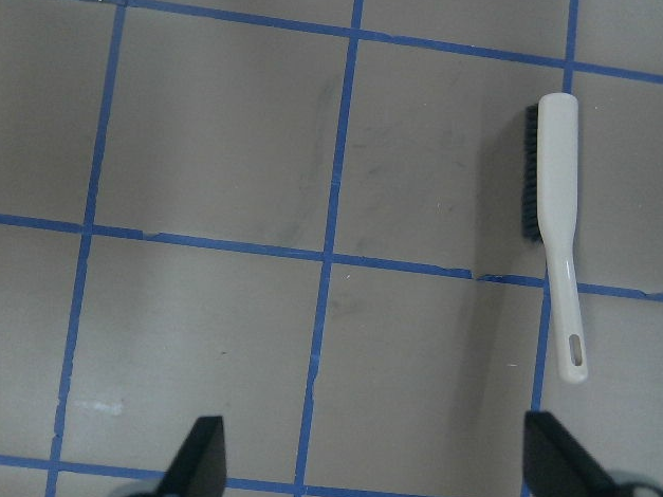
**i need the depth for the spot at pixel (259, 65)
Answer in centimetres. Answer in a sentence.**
The picture puts the spot at pixel (259, 65) at a depth of 51.3 cm.

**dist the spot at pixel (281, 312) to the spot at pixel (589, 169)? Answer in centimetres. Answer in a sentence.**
The spot at pixel (589, 169) lies at a distance from the spot at pixel (281, 312) of about 36.7 cm.

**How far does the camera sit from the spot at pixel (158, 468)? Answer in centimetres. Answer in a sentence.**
The camera is separated from the spot at pixel (158, 468) by 49.8 cm.

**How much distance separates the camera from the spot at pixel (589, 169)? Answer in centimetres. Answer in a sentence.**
As far as I can tell, the spot at pixel (589, 169) is 52.7 cm from the camera.

